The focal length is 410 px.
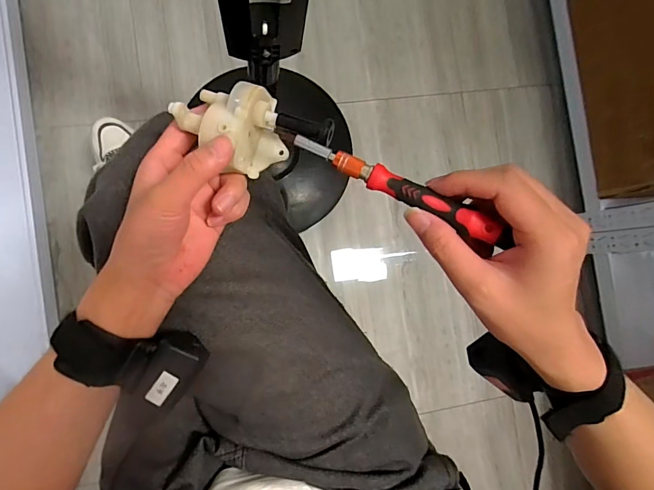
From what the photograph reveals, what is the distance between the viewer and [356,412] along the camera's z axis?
0.359 metres

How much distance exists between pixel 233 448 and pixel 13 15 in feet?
3.227

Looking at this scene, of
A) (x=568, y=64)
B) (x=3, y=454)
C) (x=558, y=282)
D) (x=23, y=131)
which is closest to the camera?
(x=558, y=282)

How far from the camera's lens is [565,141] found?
3.420ft

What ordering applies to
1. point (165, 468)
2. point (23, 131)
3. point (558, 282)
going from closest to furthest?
point (558, 282) → point (165, 468) → point (23, 131)

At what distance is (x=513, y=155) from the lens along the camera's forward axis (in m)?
1.098

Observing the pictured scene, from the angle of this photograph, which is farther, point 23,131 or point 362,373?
point 23,131

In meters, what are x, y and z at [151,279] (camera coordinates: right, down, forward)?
(-0.119, 0.024, 0.276)

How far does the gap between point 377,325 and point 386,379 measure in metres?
0.621

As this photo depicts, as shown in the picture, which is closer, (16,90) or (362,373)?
(362,373)

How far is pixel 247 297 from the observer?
328 mm

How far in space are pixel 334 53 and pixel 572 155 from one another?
2.134 ft

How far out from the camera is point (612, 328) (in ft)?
3.168

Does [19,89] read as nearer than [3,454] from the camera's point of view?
No

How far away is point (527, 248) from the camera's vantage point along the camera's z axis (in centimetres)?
21.9

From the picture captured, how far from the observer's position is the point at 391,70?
1044 millimetres

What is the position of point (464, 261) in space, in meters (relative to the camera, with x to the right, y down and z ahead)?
(0.079, 0.009, 0.234)

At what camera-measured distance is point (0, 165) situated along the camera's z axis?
91.8cm

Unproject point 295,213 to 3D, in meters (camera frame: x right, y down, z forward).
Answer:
(-0.076, -0.076, 0.986)

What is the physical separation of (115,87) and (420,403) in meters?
1.057

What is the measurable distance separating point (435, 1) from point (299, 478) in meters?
1.193

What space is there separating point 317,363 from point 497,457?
3.064 ft

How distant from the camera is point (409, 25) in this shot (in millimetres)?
1086
